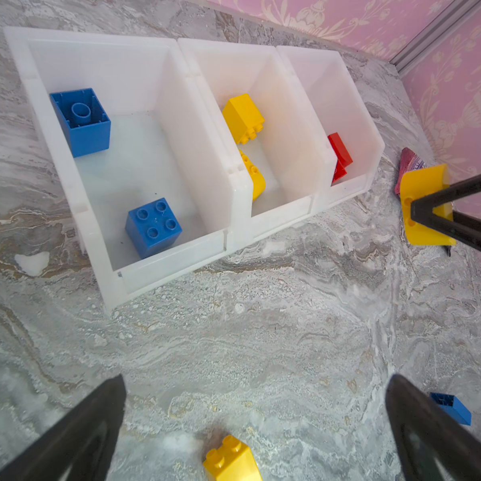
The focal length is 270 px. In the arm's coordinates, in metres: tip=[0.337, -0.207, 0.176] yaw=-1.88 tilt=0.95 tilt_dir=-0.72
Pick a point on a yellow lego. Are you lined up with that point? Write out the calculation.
Yellow lego: pixel (230, 463)
Going straight down, the gripper lands at: (158, 368)
Error right in the image ≈ 0.055 m
Error up in the image ≈ -0.062 m
Image right, in the arm's axes = (cos(yaw), sin(yaw)) = (cos(-1.88), sin(-1.88)) = (-0.304, -0.953)
Image up, in the arm's axes = (-sin(yaw), cos(yaw)) = (0.953, -0.304)
Move = error right × image right + error up × image up = 0.055 × (-0.304, -0.953) + (-0.062) × (0.953, -0.304) = (-0.076, -0.034) m
Goal = tip + move = (0.337, -0.207) + (-0.076, -0.034) = (0.261, -0.241) m
Distance to move = √((-0.076)² + (-0.034)²) = 0.083 m
Lined up (within 0.02 m)? 0.083 ≥ 0.02, so no
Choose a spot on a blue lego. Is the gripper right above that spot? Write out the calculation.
Blue lego: pixel (86, 124)
Going straight down, the gripper lands at: (158, 368)
Error right in the image ≈ -0.085 m
Error up in the image ≈ 0.178 m
Image right, in the arm's axes = (cos(yaw), sin(yaw)) = (cos(-1.88), sin(-1.88)) = (-0.304, -0.953)
Image up, in the arm's axes = (-sin(yaw), cos(yaw)) = (0.953, -0.304)
Move = error right × image right + error up × image up = -0.085 × (-0.304, -0.953) + 0.178 × (0.953, -0.304) = (0.195, 0.027) m
Goal = tip + move = (0.337, -0.207) + (0.195, 0.027) = (0.532, -0.180) m
Distance to move = √(0.195² + 0.027²) = 0.197 m
Lined up (within 0.02 m)? 0.197 ≥ 0.02, so no
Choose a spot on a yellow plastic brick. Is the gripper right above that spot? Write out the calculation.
Yellow plastic brick: pixel (423, 182)
Going straight down, the gripper lands at: (158, 368)
Error right in the image ≈ 0.169 m
Error up in the image ≈ 0.133 m
Image right, in the arm's axes = (cos(yaw), sin(yaw)) = (cos(-1.88), sin(-1.88)) = (-0.304, -0.953)
Image up, in the arm's axes = (-sin(yaw), cos(yaw)) = (0.953, -0.304)
Move = error right × image right + error up × image up = 0.169 × (-0.304, -0.953) + 0.133 × (0.953, -0.304) = (0.075, -0.201) m
Goal = tip + move = (0.337, -0.207) + (0.075, -0.201) = (0.412, -0.408) m
Distance to move = √(0.075² + (-0.201)²) = 0.215 m
Lined up (within 0.02 m)? 0.215 ≥ 0.02, so no
